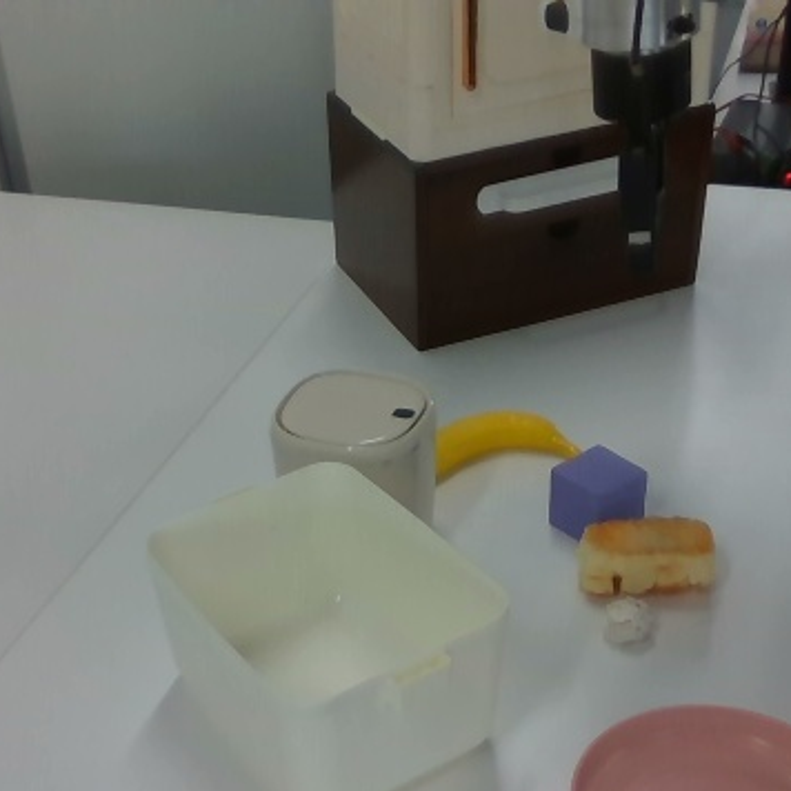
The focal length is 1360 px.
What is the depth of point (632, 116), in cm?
103.6
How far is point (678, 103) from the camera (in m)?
1.035
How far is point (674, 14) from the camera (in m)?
0.989
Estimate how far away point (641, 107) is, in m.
1.030
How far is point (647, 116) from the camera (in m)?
1.033
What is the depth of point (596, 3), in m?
0.999
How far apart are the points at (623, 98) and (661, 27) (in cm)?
5.9
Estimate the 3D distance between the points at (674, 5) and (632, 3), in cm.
3.1
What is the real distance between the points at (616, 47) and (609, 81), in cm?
3.0
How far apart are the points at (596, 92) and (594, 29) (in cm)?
5.1
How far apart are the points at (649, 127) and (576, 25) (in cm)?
9.6
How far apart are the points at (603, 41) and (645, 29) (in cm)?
3.3
